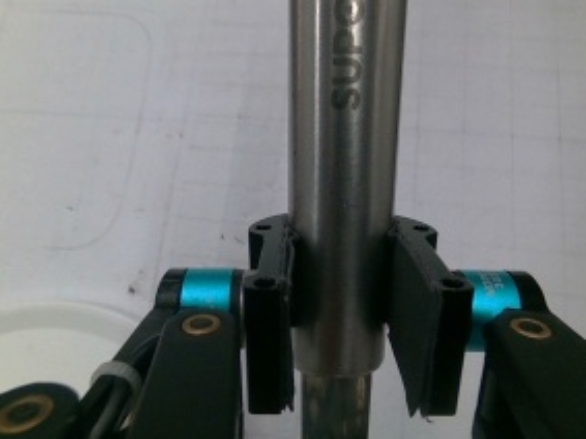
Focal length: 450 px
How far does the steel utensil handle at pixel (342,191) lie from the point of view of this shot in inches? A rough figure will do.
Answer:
3
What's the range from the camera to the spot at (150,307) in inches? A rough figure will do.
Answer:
9
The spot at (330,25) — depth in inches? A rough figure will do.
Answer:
3
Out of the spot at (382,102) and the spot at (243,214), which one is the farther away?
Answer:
spot at (243,214)
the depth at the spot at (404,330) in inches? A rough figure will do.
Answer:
3
